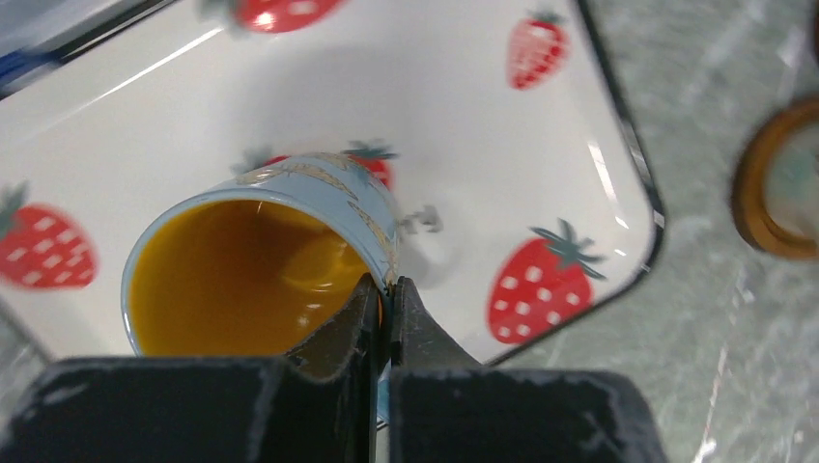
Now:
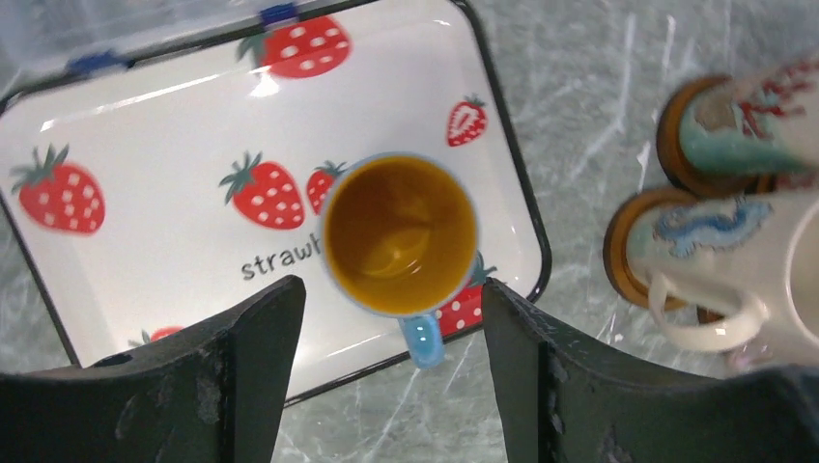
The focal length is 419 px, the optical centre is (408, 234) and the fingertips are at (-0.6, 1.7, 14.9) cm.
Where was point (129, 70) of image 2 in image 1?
[61, 69]
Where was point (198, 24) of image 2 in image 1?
out of view
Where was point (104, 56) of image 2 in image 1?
[12, 57]
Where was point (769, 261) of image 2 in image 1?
out of view
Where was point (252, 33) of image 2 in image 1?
out of view
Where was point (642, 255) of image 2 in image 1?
[795, 195]
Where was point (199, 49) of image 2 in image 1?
[147, 16]
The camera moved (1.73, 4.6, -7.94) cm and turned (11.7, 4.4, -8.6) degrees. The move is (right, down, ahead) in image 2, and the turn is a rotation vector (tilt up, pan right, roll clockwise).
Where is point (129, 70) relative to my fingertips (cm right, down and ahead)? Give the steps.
Match in image 1: (61, 69)
Lens distortion: small
Without the rotation = (61, 69) rotated by (-11.7, -4.4, 8.6) degrees = (54, 103)
Shift in x = 54 - 129 = -75 px
Pixels from centre = 54 - 408 = -354 px
Depth = (focal length * move right - pixels from centre * move ahead) / shift = (419 * 1.73 - (-354) * (-7.94)) / (-75) = (724.87 - 2810.76) / (-75) = -2085.89 / (-75) = 27.8 cm
Right of the camera ~ -18.8 cm
Down from the camera ~ -11.0 cm
From the fingertips = (right, down, depth) - fingertips = (-18.8, -11.0, 27.8) - (-0.6, 1.7, 14.9) = (-18.2, -12.7, 12.9) cm
Between the fingers? no
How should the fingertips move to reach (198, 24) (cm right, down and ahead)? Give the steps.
Match in image 1: out of view, so can't triangulate
Estimated depth ~ 26.5 cm
Right of the camera ~ -13.5 cm
Down from the camera ~ -13.5 cm
From the fingertips = (right, down, depth) - fingertips = (-13.5, -13.5, 26.5) - (-0.6, 1.7, 14.9) = (-12.9, -15.2, 11.6) cm
Between the fingers? no
